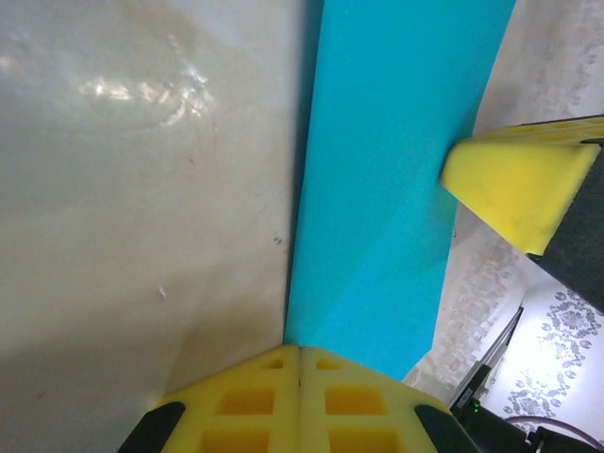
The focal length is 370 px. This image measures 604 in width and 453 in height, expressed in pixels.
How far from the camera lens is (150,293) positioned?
0.182 feet

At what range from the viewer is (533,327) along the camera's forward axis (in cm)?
63.0

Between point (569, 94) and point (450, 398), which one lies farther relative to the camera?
point (450, 398)

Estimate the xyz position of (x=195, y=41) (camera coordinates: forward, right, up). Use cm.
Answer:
(4.7, -1.3, 2.4)

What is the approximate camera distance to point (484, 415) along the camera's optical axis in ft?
1.30

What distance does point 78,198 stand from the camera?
4.3 centimetres

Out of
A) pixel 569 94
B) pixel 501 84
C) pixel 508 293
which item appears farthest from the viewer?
pixel 508 293

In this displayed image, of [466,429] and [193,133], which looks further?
[466,429]

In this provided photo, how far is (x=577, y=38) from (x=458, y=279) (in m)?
0.16

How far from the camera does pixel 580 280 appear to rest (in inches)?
4.16

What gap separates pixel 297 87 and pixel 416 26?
40 millimetres

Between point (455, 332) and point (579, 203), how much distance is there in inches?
6.85

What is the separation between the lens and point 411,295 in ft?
0.48

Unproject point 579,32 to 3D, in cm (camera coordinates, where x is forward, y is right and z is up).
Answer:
(21.5, 16.6, 11.5)

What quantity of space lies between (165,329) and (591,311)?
0.72 meters

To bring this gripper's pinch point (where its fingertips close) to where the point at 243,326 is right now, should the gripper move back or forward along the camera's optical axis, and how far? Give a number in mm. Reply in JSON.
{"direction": "back", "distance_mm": 19}

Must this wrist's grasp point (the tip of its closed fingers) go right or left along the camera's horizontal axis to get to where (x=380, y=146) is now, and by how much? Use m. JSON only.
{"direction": "right", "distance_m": 0.020}

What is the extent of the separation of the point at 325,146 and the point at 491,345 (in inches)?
19.75

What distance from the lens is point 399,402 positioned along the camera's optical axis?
65 millimetres

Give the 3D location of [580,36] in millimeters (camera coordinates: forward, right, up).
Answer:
(220, 171, 116)

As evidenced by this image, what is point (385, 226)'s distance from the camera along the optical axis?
107 millimetres

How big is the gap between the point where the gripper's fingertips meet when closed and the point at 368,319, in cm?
3.6

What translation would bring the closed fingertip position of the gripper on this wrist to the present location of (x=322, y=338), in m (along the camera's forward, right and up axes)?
(0.007, 0.006, 0.005)

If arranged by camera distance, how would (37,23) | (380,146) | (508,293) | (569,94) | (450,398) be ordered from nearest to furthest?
(37,23), (380,146), (569,94), (450,398), (508,293)

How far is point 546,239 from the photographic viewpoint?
104mm

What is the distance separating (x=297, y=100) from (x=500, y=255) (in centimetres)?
26.8

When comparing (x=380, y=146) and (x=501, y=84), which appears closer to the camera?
(x=380, y=146)
